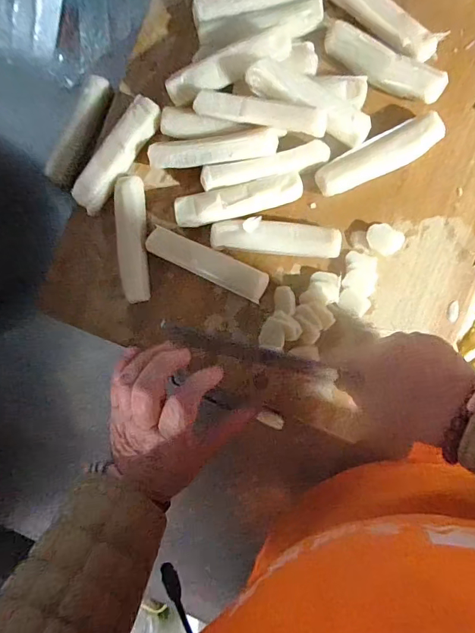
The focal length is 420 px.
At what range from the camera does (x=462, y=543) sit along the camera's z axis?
18.9 cm

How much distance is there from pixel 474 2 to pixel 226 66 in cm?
26.1

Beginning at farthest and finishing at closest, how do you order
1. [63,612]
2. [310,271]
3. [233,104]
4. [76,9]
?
[76,9], [310,271], [233,104], [63,612]

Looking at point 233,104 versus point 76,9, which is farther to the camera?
point 76,9

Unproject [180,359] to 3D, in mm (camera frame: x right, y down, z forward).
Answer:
(-42, 32, 313)

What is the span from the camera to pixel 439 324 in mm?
429

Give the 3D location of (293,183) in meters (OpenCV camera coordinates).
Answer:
(0.056, -0.133, 0.424)

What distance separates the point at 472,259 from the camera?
1.394ft

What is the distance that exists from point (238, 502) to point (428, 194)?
0.390 metres

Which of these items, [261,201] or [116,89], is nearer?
[261,201]

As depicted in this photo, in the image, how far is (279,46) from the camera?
0.405 metres

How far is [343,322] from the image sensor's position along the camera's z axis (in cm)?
43.5

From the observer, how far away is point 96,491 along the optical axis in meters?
0.329

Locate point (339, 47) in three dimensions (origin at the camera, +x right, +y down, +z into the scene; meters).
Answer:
(0.103, -0.271, 0.427)

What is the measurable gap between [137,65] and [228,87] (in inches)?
4.64

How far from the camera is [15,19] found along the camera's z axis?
1.650 ft

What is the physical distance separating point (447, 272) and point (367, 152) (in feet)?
0.475

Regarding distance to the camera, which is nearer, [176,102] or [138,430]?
[138,430]

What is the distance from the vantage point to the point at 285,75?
0.398 metres

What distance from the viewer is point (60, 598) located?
28.1 cm

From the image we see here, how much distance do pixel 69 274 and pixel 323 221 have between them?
286mm

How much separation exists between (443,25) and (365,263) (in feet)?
0.855

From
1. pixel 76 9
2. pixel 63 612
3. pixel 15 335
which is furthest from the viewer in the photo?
pixel 15 335
